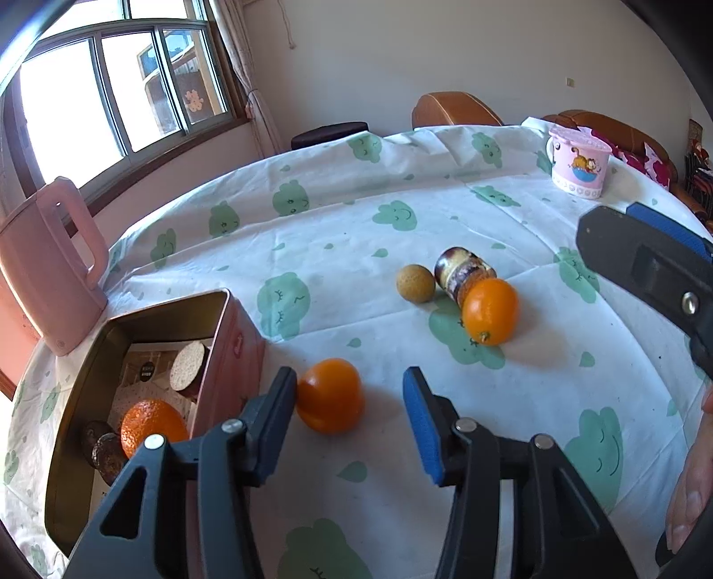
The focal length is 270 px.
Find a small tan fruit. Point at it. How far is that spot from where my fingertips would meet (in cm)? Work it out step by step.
Where the fingertips would meet: at (348, 375), depth ≈ 13.1 cm
Small tan fruit: at (414, 280), depth ≈ 17.2 cm
Ahead = object depth - fingertip depth = 17.2 - 13.1 = 4.1 cm
Right of the fingertips ≈ 4.3 cm
Down from the fingertips ≈ -5.1 cm
Distance = √(ahead² + right² + down²) = √(4.1² + 4.3² + (-5.1)²) = 7.8 cm
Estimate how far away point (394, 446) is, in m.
0.12
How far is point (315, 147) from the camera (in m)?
0.33
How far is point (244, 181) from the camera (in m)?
0.32
